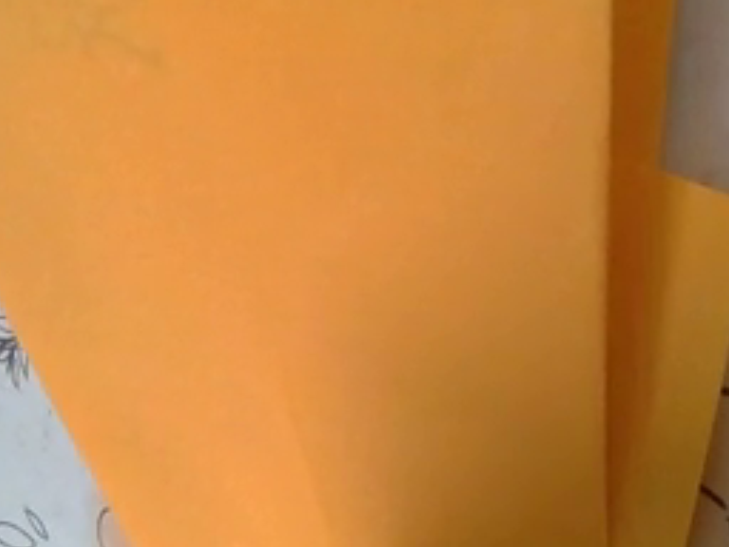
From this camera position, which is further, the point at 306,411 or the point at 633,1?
the point at 306,411

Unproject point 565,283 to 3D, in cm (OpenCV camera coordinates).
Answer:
(1.3, 0.1, 7.3)

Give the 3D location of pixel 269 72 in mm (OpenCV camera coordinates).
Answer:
(-7, -15, 84)

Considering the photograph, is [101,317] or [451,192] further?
[101,317]

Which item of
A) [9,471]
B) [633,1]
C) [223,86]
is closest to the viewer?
[633,1]

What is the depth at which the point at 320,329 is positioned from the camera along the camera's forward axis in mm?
87

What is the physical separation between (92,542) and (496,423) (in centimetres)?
5.9

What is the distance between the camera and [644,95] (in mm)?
69

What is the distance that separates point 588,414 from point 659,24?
26mm

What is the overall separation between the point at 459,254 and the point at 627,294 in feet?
0.039

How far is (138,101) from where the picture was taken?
96 mm

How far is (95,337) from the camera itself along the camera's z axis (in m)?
0.108

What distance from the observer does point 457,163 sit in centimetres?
7.5

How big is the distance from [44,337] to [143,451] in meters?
0.016

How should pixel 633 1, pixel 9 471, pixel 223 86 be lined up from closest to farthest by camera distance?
pixel 633 1, pixel 223 86, pixel 9 471

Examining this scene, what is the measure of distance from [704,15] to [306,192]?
0.032 meters

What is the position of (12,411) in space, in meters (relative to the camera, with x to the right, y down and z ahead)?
(-0.039, 0.015, 0.125)

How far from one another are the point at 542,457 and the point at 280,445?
2.6 cm

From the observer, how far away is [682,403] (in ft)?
0.237

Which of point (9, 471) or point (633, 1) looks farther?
point (9, 471)

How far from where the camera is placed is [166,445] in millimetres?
105

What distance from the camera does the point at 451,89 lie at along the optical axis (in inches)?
2.92

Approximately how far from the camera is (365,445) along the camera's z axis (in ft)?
0.286
